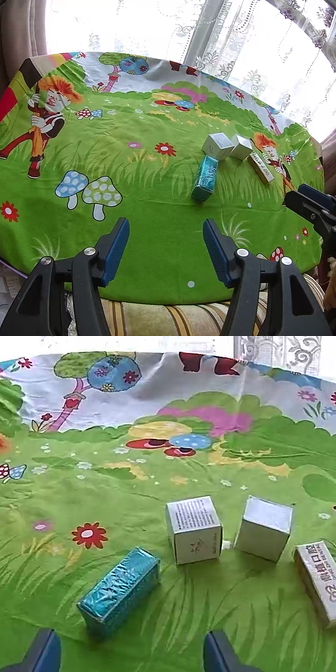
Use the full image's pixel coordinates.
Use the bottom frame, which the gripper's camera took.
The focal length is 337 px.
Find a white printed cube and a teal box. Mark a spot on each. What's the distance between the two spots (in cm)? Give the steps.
White printed cube: pixel (194, 529), depth ≈ 26.9 cm
Teal box: pixel (120, 599), depth ≈ 24.5 cm
Difference in the image plane ≈ 7.9 cm
Depth difference = 26.9 - 24.5 = 2.4 cm
Straight-line distance = √(difference in the image plane² + depth difference²) = √(7.9² + 2.4²) = 8.3 cm
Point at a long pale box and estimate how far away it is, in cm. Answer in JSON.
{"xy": [326, 584], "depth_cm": 24.5}
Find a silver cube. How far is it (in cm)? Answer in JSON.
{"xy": [266, 529], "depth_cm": 26.5}
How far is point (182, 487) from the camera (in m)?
0.370
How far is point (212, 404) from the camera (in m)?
0.471
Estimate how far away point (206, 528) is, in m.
0.269
